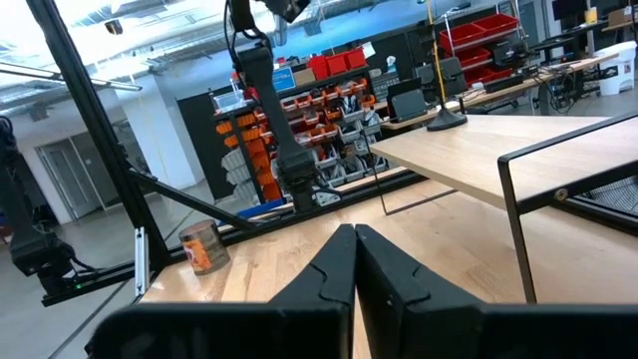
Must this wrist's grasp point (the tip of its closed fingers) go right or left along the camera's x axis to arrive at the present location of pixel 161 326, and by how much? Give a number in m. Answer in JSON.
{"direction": "left", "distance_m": 0.028}

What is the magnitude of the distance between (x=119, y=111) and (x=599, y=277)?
5.569 metres

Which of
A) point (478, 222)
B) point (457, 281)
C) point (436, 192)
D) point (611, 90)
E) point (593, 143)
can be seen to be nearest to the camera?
point (593, 143)

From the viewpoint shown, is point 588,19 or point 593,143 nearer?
point 593,143

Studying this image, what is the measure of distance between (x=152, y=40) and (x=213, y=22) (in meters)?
0.865

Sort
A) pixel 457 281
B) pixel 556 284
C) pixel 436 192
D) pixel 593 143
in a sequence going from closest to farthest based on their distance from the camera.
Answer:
pixel 593 143 → pixel 556 284 → pixel 457 281 → pixel 436 192

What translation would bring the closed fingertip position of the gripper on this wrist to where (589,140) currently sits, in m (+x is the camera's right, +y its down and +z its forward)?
(0.240, -0.058, 0.189)

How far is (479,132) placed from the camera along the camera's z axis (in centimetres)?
45.6

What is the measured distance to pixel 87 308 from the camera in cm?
295.0

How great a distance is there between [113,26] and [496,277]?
5113 mm

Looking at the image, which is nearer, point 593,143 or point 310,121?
point 593,143

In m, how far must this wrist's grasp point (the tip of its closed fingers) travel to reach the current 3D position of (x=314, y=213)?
0.663

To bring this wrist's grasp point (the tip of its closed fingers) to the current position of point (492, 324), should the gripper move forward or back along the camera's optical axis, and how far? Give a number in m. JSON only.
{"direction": "back", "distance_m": 0.074}

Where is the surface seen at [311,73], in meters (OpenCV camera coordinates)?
(-0.072, -0.816, 2.410)

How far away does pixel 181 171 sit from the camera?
16.178ft

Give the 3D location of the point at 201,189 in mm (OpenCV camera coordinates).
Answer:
(-1774, 112, 4788)

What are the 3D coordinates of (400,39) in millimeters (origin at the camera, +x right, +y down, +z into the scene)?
(980, -1772, 3978)

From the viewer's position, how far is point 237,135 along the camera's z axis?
280.7cm

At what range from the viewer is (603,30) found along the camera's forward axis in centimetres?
355.5

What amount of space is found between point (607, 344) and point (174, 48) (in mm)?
5316

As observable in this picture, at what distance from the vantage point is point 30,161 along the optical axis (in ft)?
14.420

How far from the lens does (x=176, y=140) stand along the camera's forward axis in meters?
4.840

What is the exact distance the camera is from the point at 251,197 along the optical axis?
3.105m

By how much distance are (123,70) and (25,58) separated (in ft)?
3.424

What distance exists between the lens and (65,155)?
4551mm

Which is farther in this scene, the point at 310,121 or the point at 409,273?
the point at 310,121

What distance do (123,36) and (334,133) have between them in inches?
144.77
